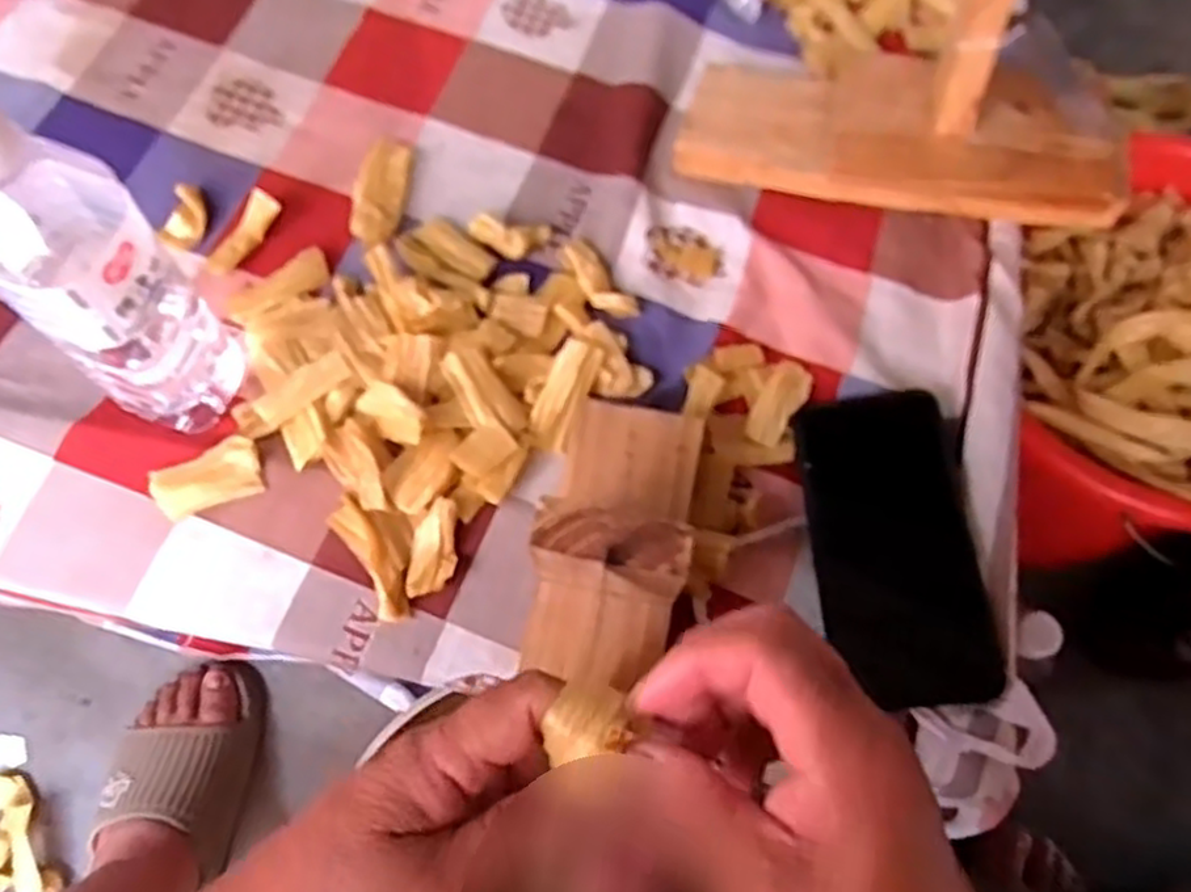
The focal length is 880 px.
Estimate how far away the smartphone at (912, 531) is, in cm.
45.4
